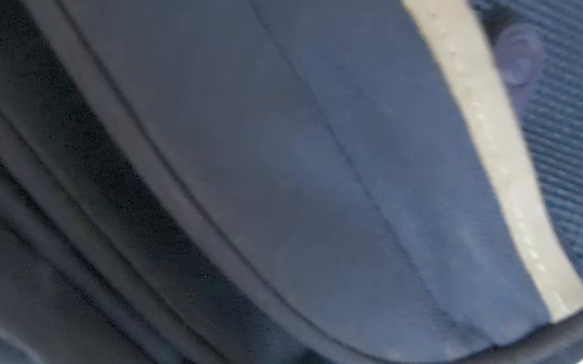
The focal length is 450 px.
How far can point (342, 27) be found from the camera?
71mm

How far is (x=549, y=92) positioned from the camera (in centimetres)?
8.5

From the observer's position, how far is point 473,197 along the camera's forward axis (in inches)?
3.24

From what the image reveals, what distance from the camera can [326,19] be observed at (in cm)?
7.0

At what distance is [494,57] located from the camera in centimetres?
7.7
